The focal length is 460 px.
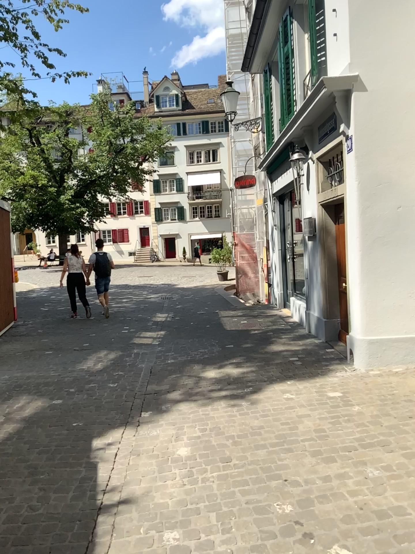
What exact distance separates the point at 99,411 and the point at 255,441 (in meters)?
1.62

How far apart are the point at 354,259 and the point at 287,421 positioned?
6.96 ft

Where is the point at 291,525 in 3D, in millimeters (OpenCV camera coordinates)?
(415, 1244, 2266)

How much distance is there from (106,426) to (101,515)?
4.24 ft

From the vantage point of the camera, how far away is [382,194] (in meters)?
4.78

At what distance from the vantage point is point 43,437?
11.8 feet

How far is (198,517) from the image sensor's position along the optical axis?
2.42m

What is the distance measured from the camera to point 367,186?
189 inches

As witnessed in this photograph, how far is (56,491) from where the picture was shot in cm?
281

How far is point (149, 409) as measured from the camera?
4156 mm

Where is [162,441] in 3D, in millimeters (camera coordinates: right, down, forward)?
(-347, 1246, 3422)

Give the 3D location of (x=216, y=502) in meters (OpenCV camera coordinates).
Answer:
(0.04, 1.26, 2.54)

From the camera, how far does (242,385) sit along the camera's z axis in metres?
4.57

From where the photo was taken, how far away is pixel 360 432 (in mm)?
3195

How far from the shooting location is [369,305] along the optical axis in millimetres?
4828

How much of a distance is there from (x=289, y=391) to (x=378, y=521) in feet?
6.56
